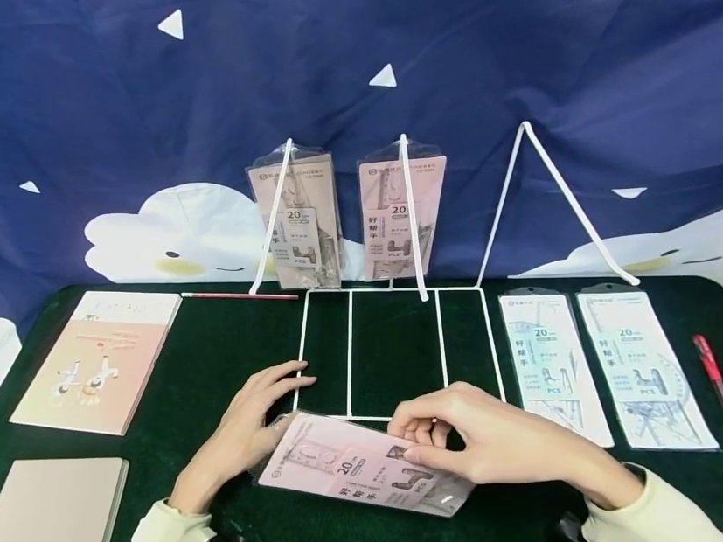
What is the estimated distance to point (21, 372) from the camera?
58.3 cm

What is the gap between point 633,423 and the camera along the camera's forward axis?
0.502 m

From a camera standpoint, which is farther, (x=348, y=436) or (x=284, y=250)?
(x=284, y=250)

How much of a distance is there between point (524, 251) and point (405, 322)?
0.187 meters

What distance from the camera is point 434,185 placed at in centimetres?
44.1

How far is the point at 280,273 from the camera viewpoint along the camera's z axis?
557 millimetres

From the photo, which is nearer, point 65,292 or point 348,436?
point 348,436

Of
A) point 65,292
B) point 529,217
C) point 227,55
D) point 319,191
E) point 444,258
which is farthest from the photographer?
point 65,292

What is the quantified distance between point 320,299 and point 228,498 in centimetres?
31.1

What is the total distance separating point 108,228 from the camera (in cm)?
52.4

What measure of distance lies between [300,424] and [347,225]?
0.278 meters

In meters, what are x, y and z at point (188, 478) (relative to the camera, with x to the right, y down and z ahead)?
(-0.183, 0.245, 0.422)

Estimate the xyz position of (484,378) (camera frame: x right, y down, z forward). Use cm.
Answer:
(15.5, 15.2, 54.5)

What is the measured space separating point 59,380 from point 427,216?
57.1 cm

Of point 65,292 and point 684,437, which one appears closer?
point 684,437

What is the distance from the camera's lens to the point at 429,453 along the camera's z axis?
0.367 m

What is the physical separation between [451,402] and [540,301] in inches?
12.46

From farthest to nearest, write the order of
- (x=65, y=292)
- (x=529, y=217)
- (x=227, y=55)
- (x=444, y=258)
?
(x=65, y=292)
(x=444, y=258)
(x=529, y=217)
(x=227, y=55)

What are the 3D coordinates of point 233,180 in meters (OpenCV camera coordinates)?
(-0.144, -0.114, 0.460)

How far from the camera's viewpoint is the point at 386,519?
0.448 metres

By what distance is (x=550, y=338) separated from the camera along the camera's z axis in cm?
56.5

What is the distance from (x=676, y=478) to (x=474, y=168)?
423mm

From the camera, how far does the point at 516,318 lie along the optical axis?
596 millimetres
